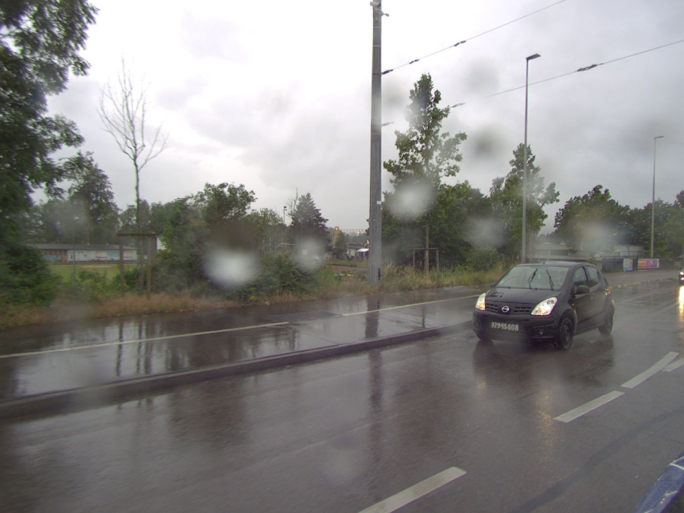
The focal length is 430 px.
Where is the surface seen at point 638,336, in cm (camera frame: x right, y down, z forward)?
(563, 146, 826)

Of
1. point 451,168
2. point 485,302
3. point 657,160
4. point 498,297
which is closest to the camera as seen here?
point 498,297

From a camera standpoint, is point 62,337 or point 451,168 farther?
point 451,168

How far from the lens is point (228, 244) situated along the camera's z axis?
10.9m

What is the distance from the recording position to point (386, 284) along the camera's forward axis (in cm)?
1482

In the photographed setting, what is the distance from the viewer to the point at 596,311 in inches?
306

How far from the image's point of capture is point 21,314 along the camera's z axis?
25.6 ft

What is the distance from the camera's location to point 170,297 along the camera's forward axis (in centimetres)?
984

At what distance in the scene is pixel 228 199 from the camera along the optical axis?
437 inches

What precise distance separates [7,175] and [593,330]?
12.4 m

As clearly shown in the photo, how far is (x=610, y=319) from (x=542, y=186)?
799 inches

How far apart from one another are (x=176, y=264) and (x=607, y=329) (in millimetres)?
9650

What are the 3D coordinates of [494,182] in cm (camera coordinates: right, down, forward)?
(2725, -1277, 7698)

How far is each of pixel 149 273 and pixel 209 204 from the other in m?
2.49

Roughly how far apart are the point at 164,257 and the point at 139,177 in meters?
1.92

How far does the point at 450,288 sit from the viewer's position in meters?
17.4

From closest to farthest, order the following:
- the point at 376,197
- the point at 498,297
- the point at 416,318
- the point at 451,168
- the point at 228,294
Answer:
the point at 498,297 < the point at 416,318 < the point at 228,294 < the point at 376,197 < the point at 451,168

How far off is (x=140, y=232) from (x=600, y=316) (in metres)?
9.51

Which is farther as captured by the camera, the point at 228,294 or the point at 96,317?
the point at 228,294

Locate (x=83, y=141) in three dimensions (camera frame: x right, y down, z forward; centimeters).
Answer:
(-682, -293, 1128)

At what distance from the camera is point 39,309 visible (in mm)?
8142

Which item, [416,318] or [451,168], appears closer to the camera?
[416,318]

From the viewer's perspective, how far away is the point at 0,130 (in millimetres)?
7700
